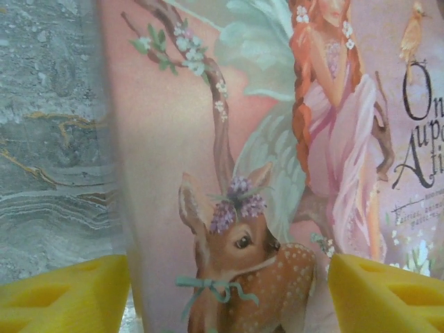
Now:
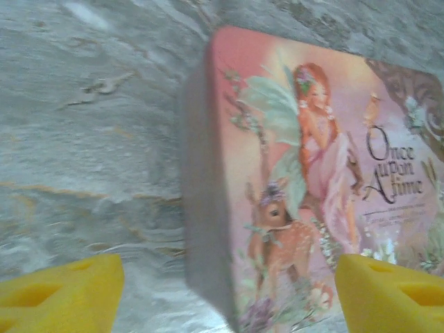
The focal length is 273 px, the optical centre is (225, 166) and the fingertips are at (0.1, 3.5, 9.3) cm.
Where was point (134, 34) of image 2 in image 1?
out of view
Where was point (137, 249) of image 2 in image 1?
[44, 199]
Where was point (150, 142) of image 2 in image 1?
[45, 24]
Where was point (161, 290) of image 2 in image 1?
[94, 254]
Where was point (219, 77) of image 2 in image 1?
out of view
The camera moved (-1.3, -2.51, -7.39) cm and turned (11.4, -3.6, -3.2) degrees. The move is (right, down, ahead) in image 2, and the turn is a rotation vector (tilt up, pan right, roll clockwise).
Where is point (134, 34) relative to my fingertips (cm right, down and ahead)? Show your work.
Same point in image 1: out of view, so can't triangulate
Depth by eye ≈ 22.3 cm
Right of the camera = (x - centre x) * depth / focal length = (134 - 225) * 22.3 / 273 = -7.4 cm
Down from the camera = (y - centre y) * depth / focal length = (34 - 166) * 22.3 / 273 = -10.8 cm
Offset = (right, down, depth) - fingertips = (-7.4, -10.8, 22.3) - (0.1, 3.5, 9.3) = (-7.5, -14.3, 13.0) cm
Would closing now pinch that exact spot? no
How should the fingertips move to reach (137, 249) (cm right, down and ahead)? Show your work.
Same point in image 1: (44, 199)
Lens distortion: small
Corrected for the turn = (44, 199) rotated by (-11.4, 3.6, 3.2) degrees = (58, 244)
Shift in x = 58 - 137 = -79 px
Pixels from centre = 58 - 225 = -167 px
Depth = (focal length * move right - pixels from centre * move ahead) / shift = (273 * (-1.3) - (-167) * (-7.39)) / (-79) = (-354.9 - 1234.13) / (-79) = -1589.03 / (-79) = 20.1 cm
Right of the camera = (x - centre x) * depth / focal length = (137 - 225) * 20.1 / 273 = -6.5 cm
Down from the camera = (y - centre y) * depth / focal length = (249 - 166) * 20.1 / 273 = 6.1 cm
Offset = (right, down, depth) - fingertips = (-6.5, 6.1, 20.1) - (0.1, 3.5, 9.3) = (-6.6, 2.6, 10.8) cm
Would closing now pinch that exact spot? no
